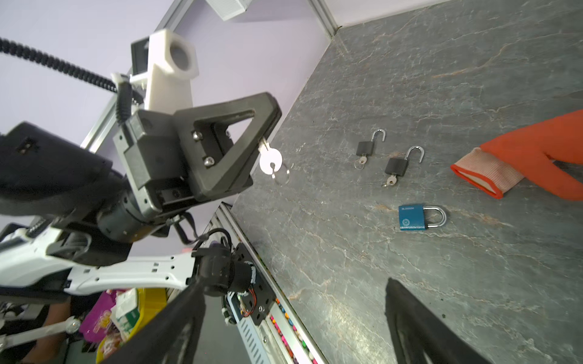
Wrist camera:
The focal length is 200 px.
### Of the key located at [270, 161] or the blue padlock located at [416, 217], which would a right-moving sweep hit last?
the blue padlock

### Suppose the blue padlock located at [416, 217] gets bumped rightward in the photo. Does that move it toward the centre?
no

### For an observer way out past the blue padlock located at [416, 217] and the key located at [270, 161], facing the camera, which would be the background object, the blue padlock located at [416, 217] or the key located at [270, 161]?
the key

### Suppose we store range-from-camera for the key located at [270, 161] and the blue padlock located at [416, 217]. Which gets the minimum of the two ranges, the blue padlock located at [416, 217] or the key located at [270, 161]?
the key

